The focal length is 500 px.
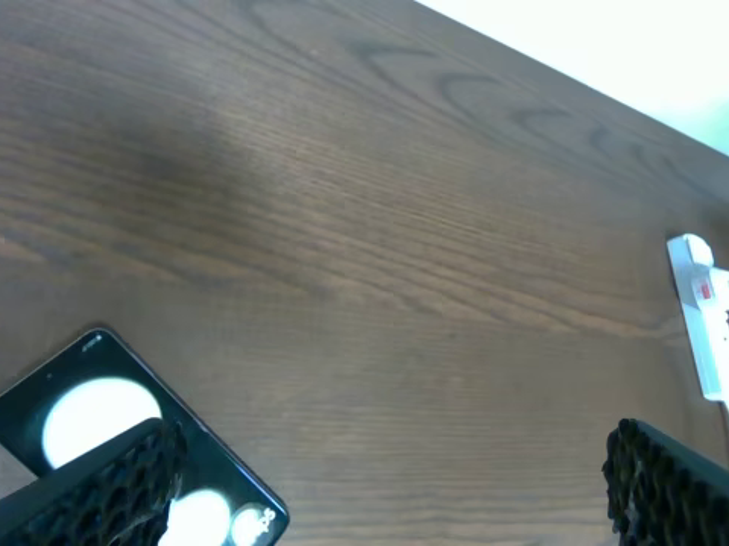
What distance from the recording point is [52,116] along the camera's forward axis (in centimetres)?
32.1

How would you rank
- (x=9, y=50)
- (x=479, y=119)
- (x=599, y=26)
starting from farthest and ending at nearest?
1. (x=599, y=26)
2. (x=479, y=119)
3. (x=9, y=50)

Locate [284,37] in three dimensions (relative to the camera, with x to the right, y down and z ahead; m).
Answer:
(-0.068, -0.203, 0.428)

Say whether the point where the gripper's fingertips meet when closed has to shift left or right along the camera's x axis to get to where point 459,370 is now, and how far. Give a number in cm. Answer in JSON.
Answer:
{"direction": "right", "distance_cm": 7.3}

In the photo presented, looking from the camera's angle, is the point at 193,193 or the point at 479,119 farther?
the point at 479,119

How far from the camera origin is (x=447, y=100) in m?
0.502

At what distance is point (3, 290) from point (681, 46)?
2.385 feet

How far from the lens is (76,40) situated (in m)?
0.344

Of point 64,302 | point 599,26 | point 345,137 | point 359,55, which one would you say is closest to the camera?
point 64,302

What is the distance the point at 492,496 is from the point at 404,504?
8.1cm

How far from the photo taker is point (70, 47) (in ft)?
1.116

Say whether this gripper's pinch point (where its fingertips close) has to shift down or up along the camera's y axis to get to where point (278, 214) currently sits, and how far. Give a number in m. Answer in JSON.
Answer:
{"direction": "up", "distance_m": 0.077}

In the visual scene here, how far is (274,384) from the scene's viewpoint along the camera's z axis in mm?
331

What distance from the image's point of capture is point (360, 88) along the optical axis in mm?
450

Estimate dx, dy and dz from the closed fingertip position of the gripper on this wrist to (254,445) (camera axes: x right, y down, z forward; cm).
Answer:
(-7.4, 7.4, 21.8)

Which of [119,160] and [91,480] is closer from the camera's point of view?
[91,480]

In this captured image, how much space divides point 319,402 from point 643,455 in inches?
10.97

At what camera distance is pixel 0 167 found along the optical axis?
29.9 cm

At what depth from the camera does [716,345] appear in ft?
1.807

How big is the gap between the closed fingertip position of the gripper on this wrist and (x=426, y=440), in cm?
29.2

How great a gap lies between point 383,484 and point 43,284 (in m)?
0.246

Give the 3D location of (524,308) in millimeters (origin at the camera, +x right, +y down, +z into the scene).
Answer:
(153, 34, 460)

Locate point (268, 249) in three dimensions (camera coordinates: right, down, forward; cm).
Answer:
(-6.8, -1.7, 35.9)

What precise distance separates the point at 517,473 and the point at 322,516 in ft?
0.563

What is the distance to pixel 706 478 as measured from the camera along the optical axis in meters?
0.066

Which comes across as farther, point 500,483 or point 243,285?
point 500,483

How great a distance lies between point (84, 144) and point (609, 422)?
19.52 inches
